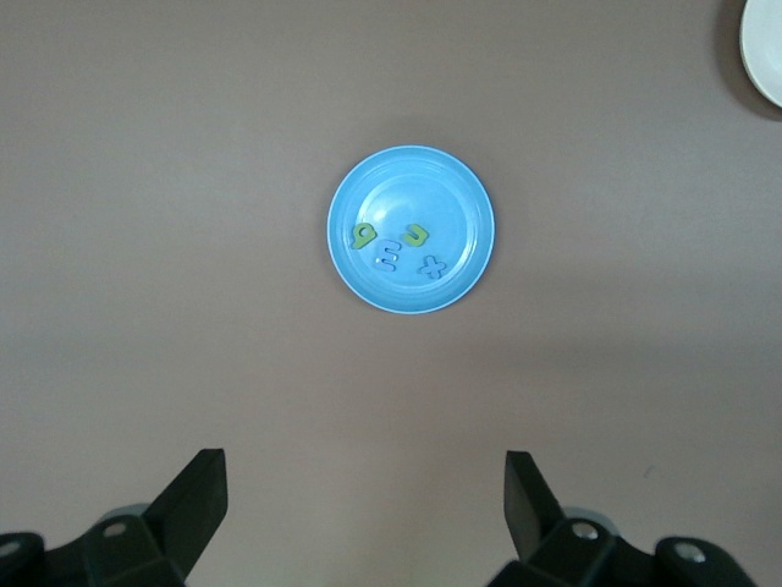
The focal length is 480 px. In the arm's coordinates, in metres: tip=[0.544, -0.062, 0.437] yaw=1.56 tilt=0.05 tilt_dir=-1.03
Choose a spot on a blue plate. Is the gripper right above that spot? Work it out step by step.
Blue plate: pixel (411, 217)
Where the gripper would land: (401, 310)
Gap right in the image ≈ 0.014 m
Gap up in the image ≈ 0.113 m
Image right, in the arm's axes = (cos(yaw), sin(yaw)) = (cos(1.56), sin(1.56)) = (0.011, 1.000)
Image up, in the arm's axes = (-sin(yaw), cos(yaw)) = (-1.000, 0.011)
Move = gap right × image right + gap up × image up = 0.014 × (0.011, 1.000) + 0.113 × (-1.000, 0.011) = (-0.113, 0.015) m
Target = tip + move = (0.544, -0.062) + (-0.113, 0.015) = (0.431, -0.047) m
Length of the move = √((-0.113)² + 0.015²) = 0.114 m
Lined up (within 0.02 m)? 0.114 ≥ 0.02, so no
